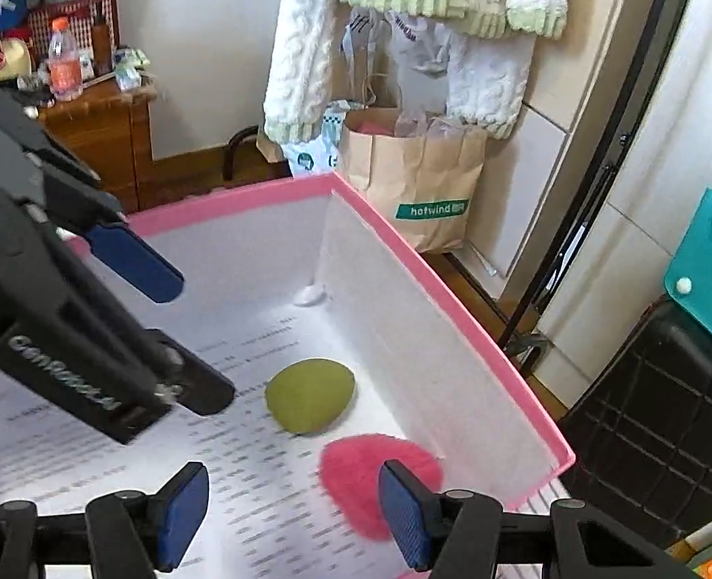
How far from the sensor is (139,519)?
0.09 meters

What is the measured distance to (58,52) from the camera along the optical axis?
2.647ft

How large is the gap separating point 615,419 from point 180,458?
2.514 ft

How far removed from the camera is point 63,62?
82.3cm

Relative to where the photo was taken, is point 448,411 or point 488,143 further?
point 488,143

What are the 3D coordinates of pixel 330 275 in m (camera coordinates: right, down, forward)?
(-0.016, -0.009, 0.332)

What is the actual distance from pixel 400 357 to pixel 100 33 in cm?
101.2

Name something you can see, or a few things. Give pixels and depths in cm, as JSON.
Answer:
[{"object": "egg", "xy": [310, 395], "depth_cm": 27.7}, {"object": "heart", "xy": [354, 480], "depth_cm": 24.6}]

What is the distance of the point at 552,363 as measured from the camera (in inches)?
45.46

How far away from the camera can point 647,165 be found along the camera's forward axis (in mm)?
810

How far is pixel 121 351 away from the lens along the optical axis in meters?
0.12

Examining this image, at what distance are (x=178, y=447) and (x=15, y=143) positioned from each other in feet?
0.63

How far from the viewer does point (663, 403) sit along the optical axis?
696mm

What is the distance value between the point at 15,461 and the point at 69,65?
90.1cm

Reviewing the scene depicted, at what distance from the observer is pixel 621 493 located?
2.619 feet

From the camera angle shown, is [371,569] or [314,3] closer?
[371,569]

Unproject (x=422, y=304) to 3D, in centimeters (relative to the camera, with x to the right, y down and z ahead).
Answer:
(3.4, 0.7, 25.6)

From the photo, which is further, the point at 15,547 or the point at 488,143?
the point at 488,143
